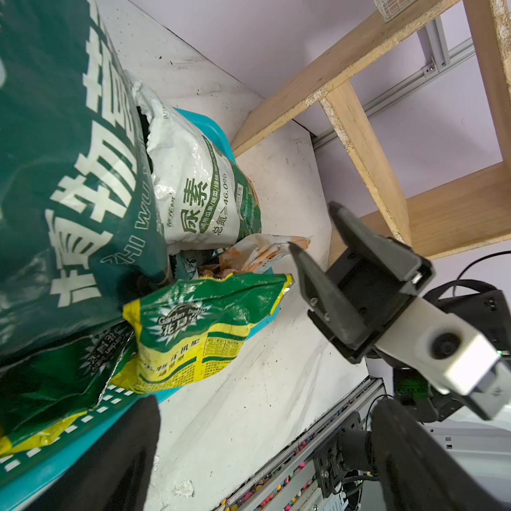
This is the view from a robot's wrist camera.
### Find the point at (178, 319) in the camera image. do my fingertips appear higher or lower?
Lower.

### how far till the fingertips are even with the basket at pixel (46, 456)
4 centimetres.

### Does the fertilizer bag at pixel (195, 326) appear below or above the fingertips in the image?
Above.

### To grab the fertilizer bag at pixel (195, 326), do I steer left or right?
Left.

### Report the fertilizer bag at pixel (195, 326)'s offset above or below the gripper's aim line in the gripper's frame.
3 centimetres down.

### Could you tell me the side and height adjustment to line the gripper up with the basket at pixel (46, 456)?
14 centimetres to the left, 9 centimetres down.

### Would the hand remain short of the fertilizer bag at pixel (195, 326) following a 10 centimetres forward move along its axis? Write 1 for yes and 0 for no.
0

